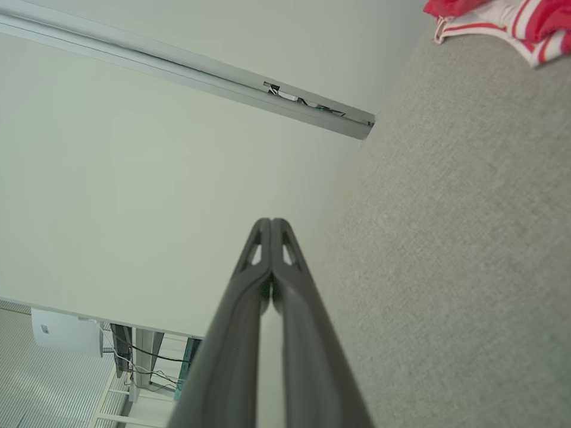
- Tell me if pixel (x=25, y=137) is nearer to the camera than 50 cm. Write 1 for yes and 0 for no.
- 0
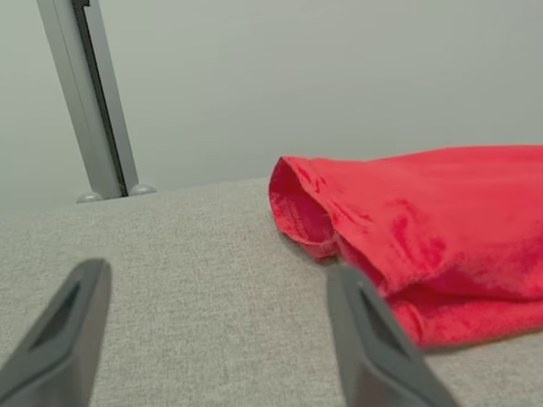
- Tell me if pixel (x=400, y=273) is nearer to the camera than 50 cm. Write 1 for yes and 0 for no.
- 1
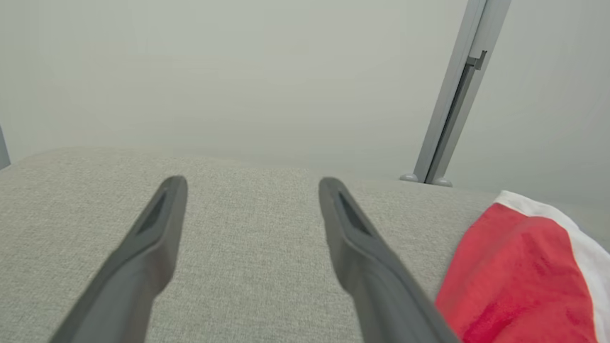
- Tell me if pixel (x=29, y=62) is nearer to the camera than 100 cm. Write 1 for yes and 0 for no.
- 1
